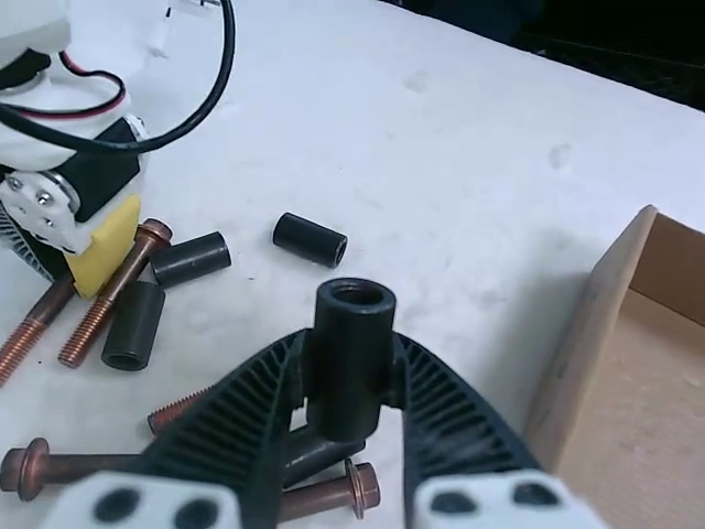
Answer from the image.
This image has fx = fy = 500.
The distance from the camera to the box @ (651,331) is 10 inches.
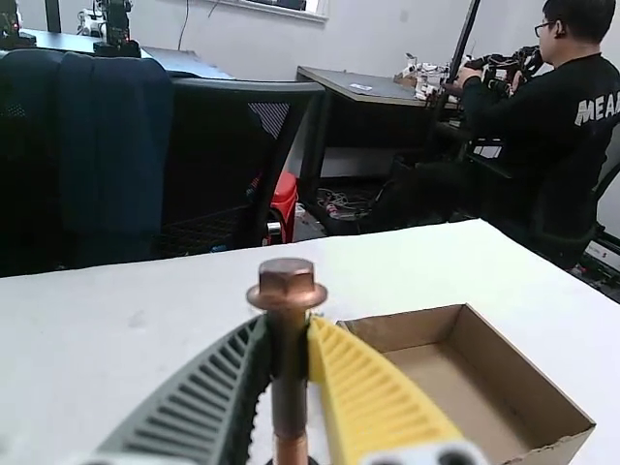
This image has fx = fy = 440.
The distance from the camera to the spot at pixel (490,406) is 17 inches.
